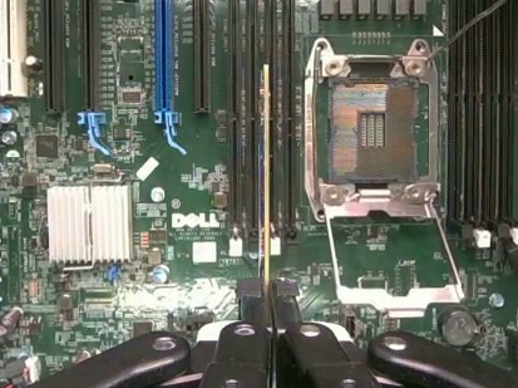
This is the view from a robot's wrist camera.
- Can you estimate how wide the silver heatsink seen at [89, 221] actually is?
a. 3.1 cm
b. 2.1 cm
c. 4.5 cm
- c.
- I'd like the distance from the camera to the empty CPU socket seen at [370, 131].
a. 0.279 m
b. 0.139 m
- a.
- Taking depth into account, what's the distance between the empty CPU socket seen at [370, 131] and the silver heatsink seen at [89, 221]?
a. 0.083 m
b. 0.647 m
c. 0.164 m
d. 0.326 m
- c.
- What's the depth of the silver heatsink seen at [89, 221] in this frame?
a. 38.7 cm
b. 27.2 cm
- b.
